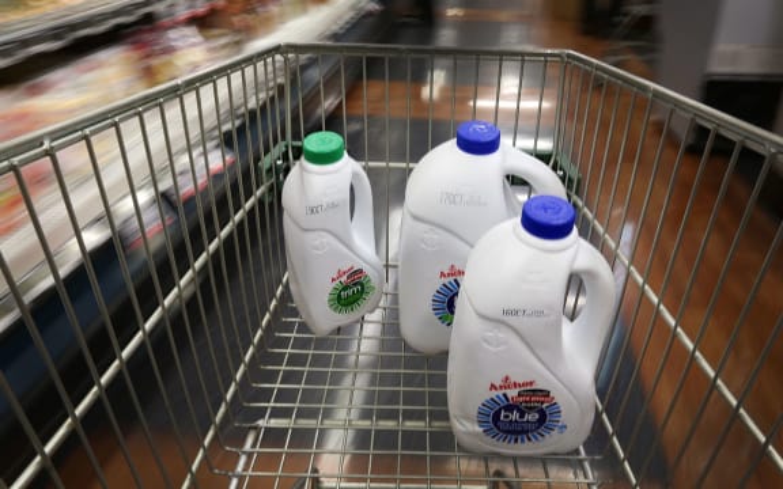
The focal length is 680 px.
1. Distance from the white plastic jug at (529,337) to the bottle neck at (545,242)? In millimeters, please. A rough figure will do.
83
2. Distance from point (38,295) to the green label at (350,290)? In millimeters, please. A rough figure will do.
311
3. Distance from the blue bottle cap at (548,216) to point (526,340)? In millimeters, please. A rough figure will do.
107
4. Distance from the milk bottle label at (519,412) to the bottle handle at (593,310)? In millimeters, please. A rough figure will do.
110
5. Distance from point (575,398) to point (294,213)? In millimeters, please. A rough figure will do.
325
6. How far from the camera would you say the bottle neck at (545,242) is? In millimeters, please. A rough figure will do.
547
